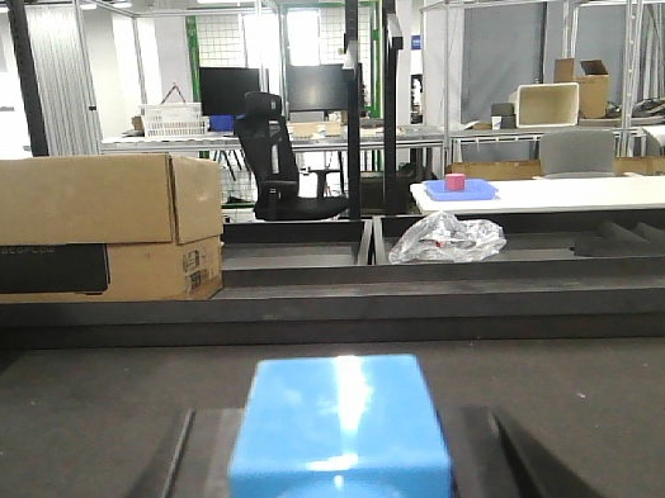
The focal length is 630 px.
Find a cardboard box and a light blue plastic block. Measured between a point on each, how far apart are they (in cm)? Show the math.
Cardboard box: at (60, 228), depth ≈ 94.1 cm
Light blue plastic block: at (342, 461), depth ≈ 7.9 cm
Gap in the image plane ≈ 42.3 cm
Depth gap = 94.1 - 7.9 = 86.2 cm
Distance = √(gap in the image plane² + depth gap²) = √(42.3² + 86.2²) = 96.0 cm
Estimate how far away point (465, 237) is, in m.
1.63
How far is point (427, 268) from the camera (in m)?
1.18
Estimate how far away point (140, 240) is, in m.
0.94
